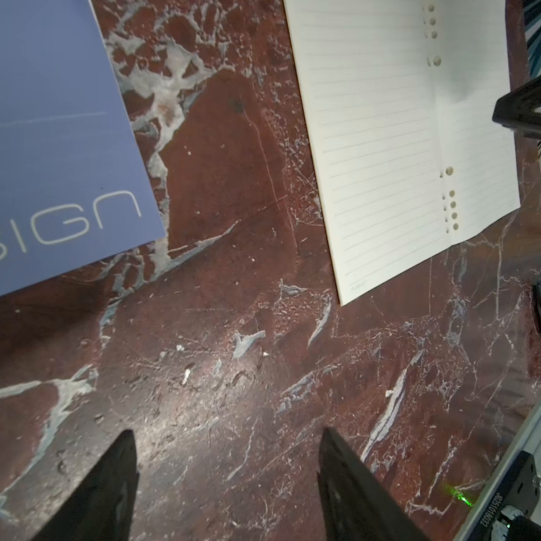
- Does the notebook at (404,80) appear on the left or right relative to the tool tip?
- right
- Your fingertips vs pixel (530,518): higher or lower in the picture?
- higher
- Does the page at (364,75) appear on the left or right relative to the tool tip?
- right
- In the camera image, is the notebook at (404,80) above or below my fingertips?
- above
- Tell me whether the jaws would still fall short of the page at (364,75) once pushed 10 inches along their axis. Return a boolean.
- false
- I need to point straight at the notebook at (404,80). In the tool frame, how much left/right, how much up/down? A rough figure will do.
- 5 inches to the right, 4 inches up
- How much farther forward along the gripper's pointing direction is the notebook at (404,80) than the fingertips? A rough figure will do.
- 8 inches
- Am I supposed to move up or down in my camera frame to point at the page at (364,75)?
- up
